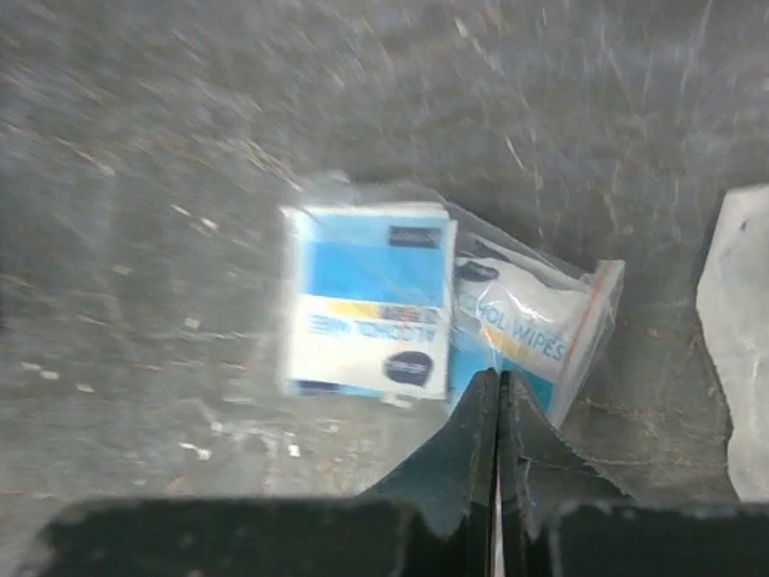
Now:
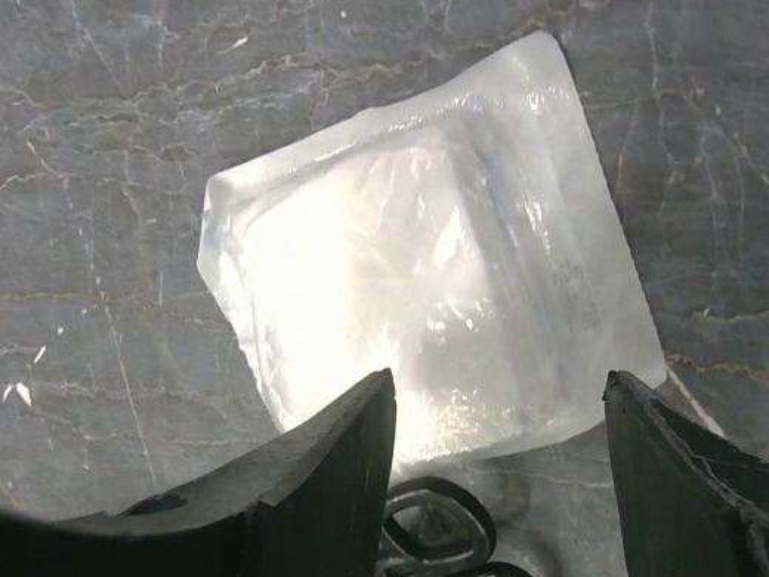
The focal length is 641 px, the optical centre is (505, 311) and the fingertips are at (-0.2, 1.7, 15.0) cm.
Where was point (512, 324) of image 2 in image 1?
out of view
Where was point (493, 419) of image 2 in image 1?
out of view
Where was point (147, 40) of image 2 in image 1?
[673, 69]
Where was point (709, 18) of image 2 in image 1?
out of view
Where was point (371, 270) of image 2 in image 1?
out of view
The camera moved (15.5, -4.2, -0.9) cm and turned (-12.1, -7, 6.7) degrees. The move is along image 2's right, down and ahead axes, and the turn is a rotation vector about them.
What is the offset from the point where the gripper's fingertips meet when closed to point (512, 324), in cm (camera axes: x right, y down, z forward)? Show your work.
Same point in image 1: out of view, so can't triangulate
Estimated depth ≈ 15.7 cm
Right of the camera = (x - centre x) * depth / focal length = (512 - 505) * 15.7 / 641 = 0.2 cm
Down from the camera = (y - centre y) * depth / focal length = (324 - 311) * 15.7 / 641 = 0.3 cm
Offset = (right, down, depth) - fingertips = (0.2, 0.3, 15.7) - (-0.2, 1.7, 15.0) = (0.4, -1.4, 0.7) cm
Between the fingers? no
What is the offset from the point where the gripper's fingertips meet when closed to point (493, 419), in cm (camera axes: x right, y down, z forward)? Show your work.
Same point in image 1: out of view, so can't triangulate
Estimated depth ≈ 15.8 cm
Right of the camera = (x - centre x) * depth / focal length = (493 - 505) * 15.8 / 641 = -0.3 cm
Down from the camera = (y - centre y) * depth / focal length = (419 - 311) * 15.8 / 641 = 2.7 cm
Offset = (right, down, depth) - fingertips = (-0.3, 2.7, 15.8) - (-0.2, 1.7, 15.0) = (-0.1, 1.0, 0.8) cm
Between the fingers? maybe
